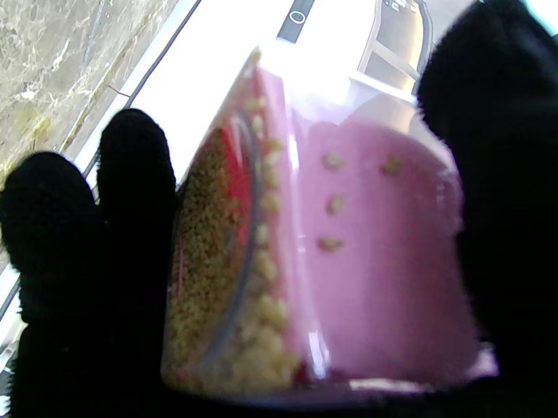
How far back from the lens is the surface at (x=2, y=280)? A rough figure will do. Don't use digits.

thirty-six centimetres

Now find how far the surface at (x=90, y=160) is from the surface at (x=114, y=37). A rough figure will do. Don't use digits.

eighteen centimetres

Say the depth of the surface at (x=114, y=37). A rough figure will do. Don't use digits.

thirty-seven centimetres

